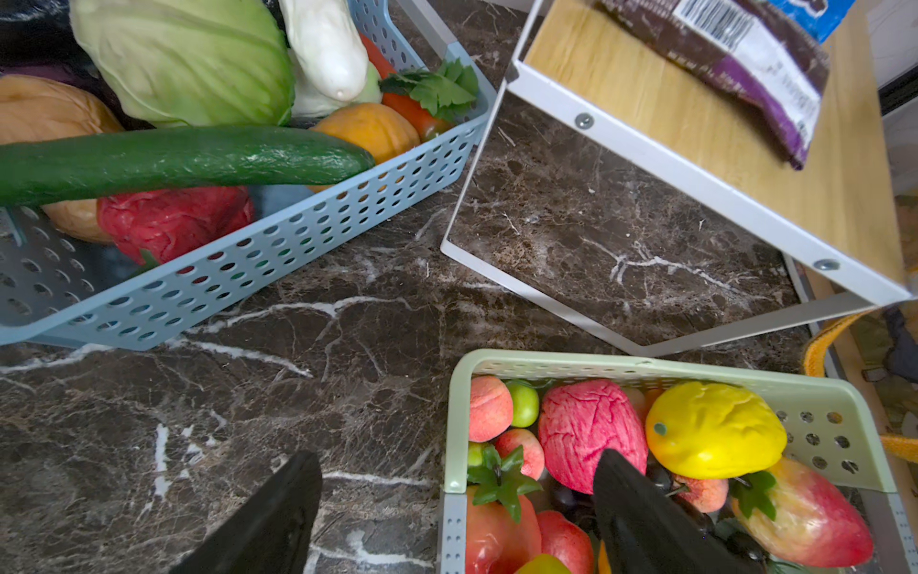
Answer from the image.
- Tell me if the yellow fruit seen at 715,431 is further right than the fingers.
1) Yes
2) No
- 1) Yes
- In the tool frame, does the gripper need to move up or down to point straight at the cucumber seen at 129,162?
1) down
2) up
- 2) up
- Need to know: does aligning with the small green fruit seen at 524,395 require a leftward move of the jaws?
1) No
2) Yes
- 1) No
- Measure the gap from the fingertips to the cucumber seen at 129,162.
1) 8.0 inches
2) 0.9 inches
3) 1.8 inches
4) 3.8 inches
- 1) 8.0 inches
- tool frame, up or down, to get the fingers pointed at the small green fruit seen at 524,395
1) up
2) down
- 2) down
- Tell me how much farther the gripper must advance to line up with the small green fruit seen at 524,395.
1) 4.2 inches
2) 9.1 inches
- 1) 4.2 inches
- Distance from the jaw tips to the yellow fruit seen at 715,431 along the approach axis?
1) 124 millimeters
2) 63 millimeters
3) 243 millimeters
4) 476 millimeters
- 2) 63 millimeters
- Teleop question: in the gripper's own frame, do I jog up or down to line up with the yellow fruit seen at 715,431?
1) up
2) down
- 2) down
